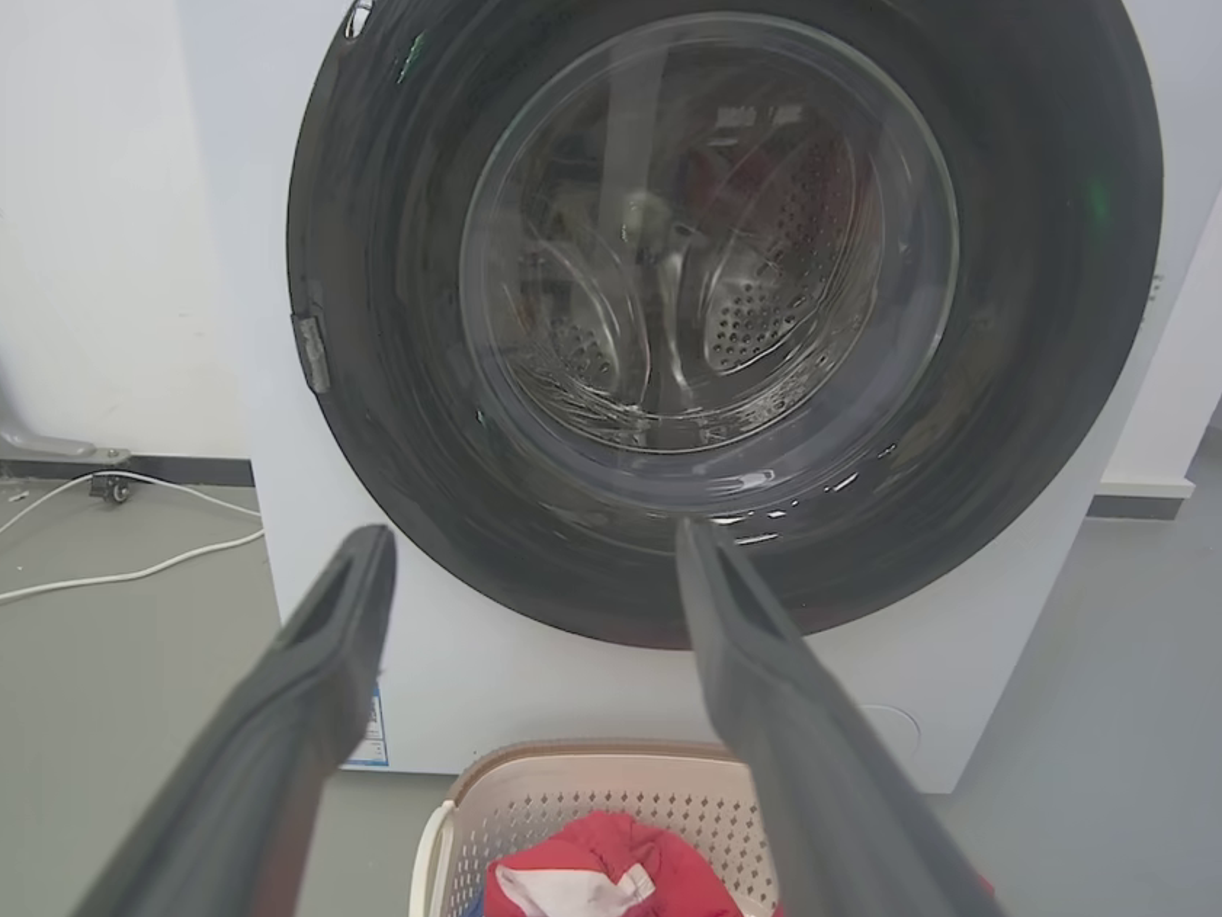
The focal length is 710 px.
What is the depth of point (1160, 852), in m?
0.645
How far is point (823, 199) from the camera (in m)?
0.449
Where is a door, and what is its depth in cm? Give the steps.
Pixel: (1068, 282)
Endpoints: (291, 320), (1139, 320)
Apparent size = 1139 - 291 = 848 px
Physical size ≈ 48.9 cm
Depth = focal length · physical size / apparent size = 710 · 48.9 / 848 = 40.9 cm
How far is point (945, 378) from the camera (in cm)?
44.0
